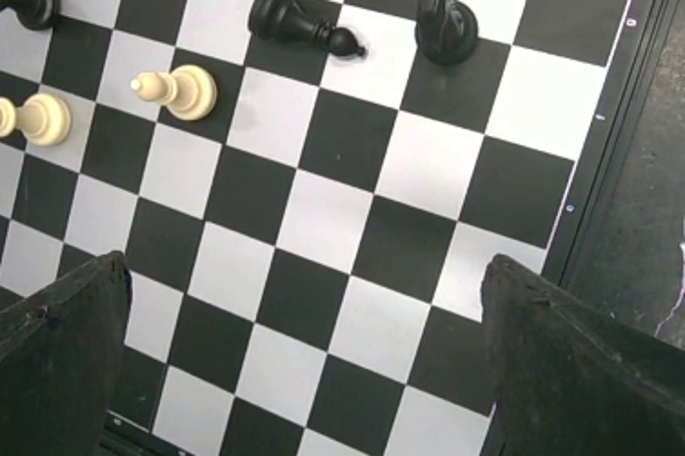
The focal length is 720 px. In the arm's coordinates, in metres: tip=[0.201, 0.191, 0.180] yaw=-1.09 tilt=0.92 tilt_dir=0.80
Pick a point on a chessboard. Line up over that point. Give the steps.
Chessboard: at (309, 231)
Spot straight below the gripper: (441, 229)
Gap right in the image ≈ -0.056 m
Gap up in the image ≈ -0.003 m
Image right, in the arm's axes = (cos(yaw), sin(yaw)) = (cos(-1.09), sin(-1.09)) = (0.462, -0.887)
Image up, in the arm's axes = (-sin(yaw), cos(yaw)) = (0.887, 0.462)
Move = gap right · image right + gap up · image up = -0.056 · (0.462, -0.887) + (-0.003) · (0.887, 0.462) = (-0.029, 0.048) m
Target = tip + move = (0.201, 0.191) + (-0.029, 0.048) = (0.172, 0.239) m
Length of the move = √((-0.029)² + 0.048²) = 0.056 m
Lined up to begin with (within 0.02 m)? 0.056 ≥ 0.02, so no
